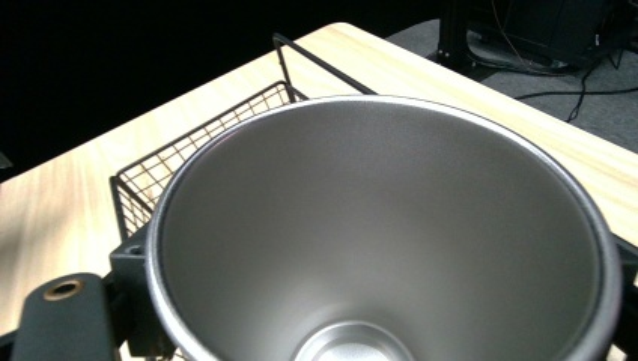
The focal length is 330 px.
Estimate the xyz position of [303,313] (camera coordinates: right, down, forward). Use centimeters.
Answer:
(-0.5, 4.1, 10.1)

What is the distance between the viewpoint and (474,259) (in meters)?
0.082

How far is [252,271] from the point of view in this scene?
85mm

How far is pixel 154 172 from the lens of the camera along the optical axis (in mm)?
349

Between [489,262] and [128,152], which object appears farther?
[128,152]

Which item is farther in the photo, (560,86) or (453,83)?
(560,86)

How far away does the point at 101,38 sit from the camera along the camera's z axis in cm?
71.3

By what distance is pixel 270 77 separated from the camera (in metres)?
0.429

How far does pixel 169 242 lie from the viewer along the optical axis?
0.062 metres

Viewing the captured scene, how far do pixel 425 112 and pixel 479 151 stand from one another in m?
0.016

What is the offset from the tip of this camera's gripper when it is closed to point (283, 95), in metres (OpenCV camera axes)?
(-0.050, -0.108, 0.279)

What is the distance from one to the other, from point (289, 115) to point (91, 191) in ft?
1.179

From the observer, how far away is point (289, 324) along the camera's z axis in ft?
0.320

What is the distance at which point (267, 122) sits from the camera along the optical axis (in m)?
0.081

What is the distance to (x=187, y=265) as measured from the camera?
2.58 inches

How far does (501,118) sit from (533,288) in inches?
10.51

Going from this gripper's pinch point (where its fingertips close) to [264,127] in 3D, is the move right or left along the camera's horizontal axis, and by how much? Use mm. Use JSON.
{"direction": "left", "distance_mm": 22}

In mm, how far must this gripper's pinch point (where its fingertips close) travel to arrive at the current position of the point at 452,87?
275

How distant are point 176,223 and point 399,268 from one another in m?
0.065

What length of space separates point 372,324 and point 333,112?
73mm

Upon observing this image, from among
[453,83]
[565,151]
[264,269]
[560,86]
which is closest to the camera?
[264,269]

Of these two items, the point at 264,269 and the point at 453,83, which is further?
the point at 453,83

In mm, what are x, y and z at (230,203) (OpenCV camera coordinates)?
(-21, 6, 79)

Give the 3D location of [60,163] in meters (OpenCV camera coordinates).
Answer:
(-0.320, -0.021, 0.403)

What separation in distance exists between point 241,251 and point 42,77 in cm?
86.2

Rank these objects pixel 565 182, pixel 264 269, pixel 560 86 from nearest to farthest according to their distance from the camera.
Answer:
pixel 565 182
pixel 264 269
pixel 560 86

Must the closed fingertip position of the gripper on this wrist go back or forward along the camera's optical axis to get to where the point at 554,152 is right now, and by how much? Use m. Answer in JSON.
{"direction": "forward", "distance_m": 0.144}
